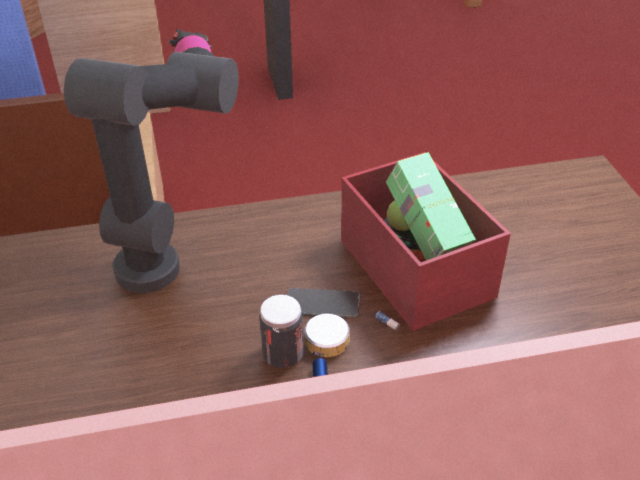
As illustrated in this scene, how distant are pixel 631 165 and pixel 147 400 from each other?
8.198ft

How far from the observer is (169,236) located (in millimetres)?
1551

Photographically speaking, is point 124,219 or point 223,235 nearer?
point 124,219

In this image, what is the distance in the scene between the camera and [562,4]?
4.382 metres

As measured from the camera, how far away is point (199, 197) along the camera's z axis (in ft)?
9.996

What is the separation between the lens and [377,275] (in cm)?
155.5

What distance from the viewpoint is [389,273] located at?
1.497 metres

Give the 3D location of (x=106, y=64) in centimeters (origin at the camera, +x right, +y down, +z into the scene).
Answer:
(-36.2, -29.8, 129.9)

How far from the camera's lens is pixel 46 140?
2523mm

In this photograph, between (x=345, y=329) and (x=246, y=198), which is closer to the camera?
(x=345, y=329)

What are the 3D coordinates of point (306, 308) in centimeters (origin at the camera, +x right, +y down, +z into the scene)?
(-2.7, 13.5, 151.5)

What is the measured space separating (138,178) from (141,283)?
0.776 ft

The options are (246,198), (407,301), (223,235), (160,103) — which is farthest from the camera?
(246,198)

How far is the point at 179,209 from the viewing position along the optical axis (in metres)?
2.990

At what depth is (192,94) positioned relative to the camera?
1.404 metres

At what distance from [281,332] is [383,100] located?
7.959 ft

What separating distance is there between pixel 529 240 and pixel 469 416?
91.9cm

